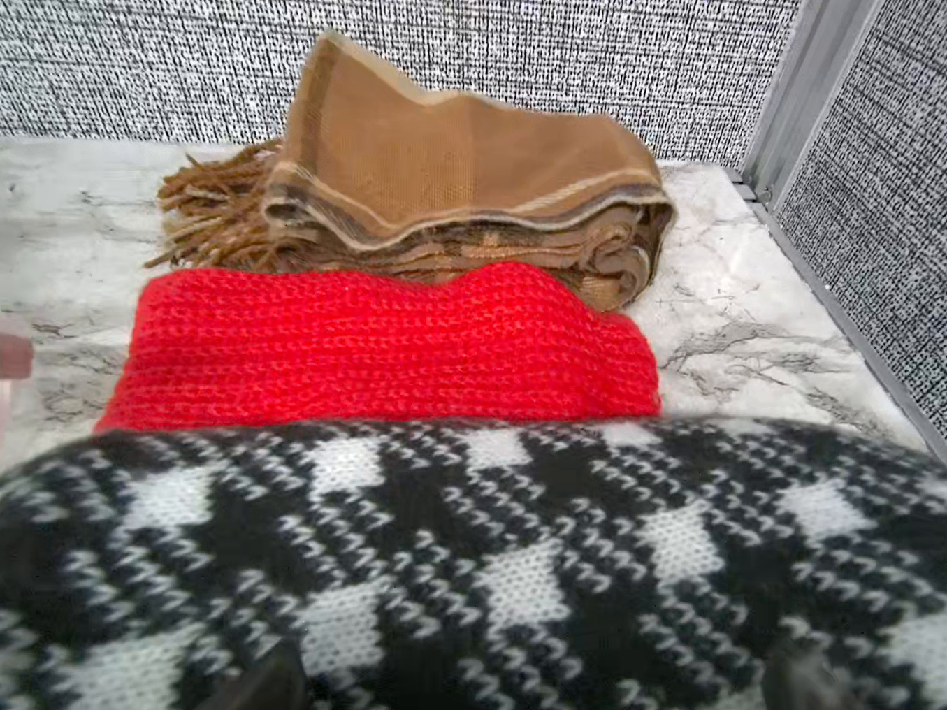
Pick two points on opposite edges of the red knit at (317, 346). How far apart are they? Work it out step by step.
Real span ≈ 21.0 cm
Edge pixels: (130, 351), (644, 338)
Span in pixels = sqrt((644 - 130)^2 + (351 - 338)^2) = 514 px
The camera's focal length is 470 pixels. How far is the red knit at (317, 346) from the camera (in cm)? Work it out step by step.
Depth = focal length * real span / span in pixels = 470 * 21.0 / 514 = 19.2 cm
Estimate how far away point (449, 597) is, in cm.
9.9
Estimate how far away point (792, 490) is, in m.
0.12
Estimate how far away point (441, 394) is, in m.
0.18
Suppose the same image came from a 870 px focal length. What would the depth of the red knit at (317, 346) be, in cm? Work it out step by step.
Depth = focal length * real span / span in pixels = 870 * 21.0 / 514 = 35.5 cm
